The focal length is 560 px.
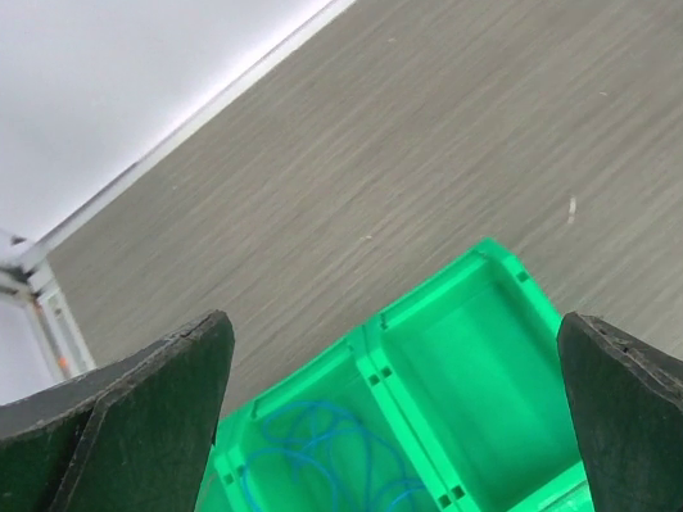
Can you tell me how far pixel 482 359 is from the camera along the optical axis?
42.8 centimetres

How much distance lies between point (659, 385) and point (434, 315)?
0.352m

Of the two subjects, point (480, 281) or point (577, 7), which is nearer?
point (480, 281)

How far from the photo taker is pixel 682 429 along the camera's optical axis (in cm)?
7.9

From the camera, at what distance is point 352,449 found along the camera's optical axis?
445 mm

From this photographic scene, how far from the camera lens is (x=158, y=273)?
0.573 metres

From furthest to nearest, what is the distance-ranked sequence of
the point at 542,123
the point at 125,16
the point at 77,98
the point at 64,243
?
the point at 64,243 → the point at 77,98 → the point at 125,16 → the point at 542,123

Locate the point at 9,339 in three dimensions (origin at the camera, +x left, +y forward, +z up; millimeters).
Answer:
(338, 618, -86)

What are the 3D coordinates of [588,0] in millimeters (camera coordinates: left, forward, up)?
(-232, 493, 241)

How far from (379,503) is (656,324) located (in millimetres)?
252

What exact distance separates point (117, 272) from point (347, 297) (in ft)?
0.826

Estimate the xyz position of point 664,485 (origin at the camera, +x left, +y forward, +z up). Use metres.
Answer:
(-0.053, 0.085, -0.038)

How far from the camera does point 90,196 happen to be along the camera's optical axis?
643mm

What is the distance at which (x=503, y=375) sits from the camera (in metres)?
0.419

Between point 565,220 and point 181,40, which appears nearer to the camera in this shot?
point 565,220

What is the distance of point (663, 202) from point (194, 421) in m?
0.416

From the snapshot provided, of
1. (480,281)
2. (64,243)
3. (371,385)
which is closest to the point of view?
(371,385)

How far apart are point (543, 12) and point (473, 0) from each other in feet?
0.239

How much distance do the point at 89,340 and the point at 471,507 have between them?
1.361 feet

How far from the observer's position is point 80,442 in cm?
8.3

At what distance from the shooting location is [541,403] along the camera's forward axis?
15.82 inches

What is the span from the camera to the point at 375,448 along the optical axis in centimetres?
43.9
